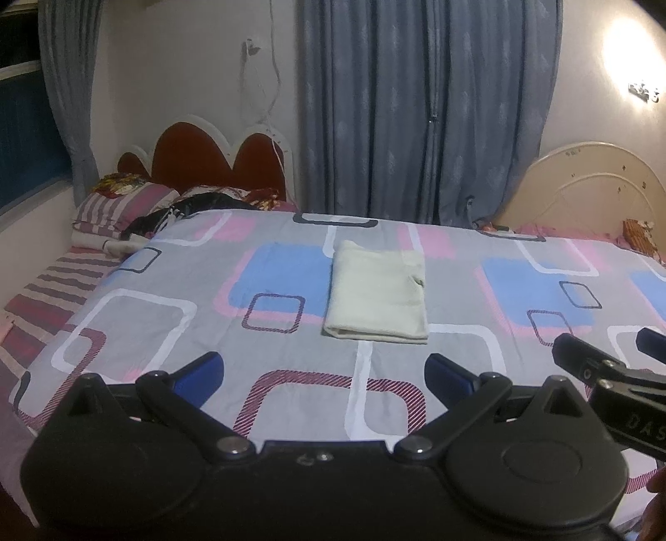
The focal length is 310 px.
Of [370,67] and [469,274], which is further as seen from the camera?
[370,67]

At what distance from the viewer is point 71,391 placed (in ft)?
0.224

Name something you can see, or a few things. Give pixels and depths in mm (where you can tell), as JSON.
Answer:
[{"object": "red headboard", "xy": [208, 158], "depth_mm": 1704}, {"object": "patterned bedspread", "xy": [175, 308], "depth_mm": 557}, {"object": "pale cream garment", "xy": [378, 288], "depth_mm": 604}, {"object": "cream headboard", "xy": [591, 187]}]

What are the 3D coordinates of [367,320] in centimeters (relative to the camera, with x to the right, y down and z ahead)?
(7.0, 6.7, 52.6)

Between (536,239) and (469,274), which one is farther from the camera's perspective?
(536,239)

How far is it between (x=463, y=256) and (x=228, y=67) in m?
1.680

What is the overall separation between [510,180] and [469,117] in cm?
40.4

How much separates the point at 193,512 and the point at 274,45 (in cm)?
191.8

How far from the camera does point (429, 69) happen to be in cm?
124.3

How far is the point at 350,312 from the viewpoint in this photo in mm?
539

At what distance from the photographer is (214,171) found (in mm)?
1736

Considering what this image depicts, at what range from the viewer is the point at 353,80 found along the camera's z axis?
133.1 cm

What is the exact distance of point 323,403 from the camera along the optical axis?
1.328ft

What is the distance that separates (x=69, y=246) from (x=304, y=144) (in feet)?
5.395

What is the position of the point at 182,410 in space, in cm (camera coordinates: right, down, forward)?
(-3.9, 3.5, 7.2)

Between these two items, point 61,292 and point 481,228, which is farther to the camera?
point 481,228

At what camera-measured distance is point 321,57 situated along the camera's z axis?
1291mm

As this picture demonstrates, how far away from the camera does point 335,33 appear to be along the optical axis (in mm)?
1191
